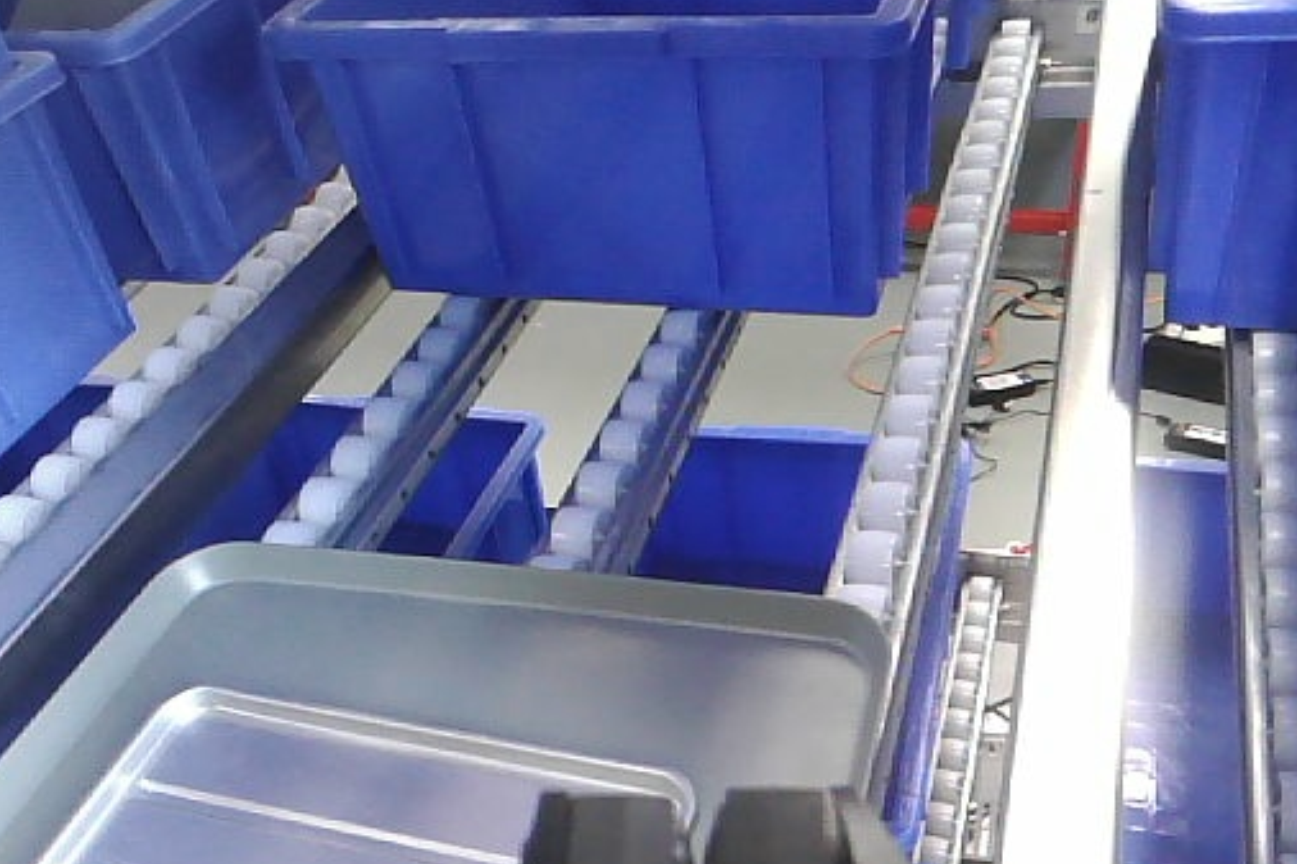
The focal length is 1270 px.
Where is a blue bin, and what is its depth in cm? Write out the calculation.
Pixel: (670, 132)
Opposite edges: (339, 135), (926, 135)
Apparent size = 926 − 339 = 587 px
Physical size ≈ 33.5 cm
Distance from the camera = focal length × physical size / apparent size = 1270 × 33.5 / 587 = 72.5 cm
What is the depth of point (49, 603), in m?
0.563
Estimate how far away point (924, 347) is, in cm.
70.1
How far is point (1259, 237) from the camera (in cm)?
63.3
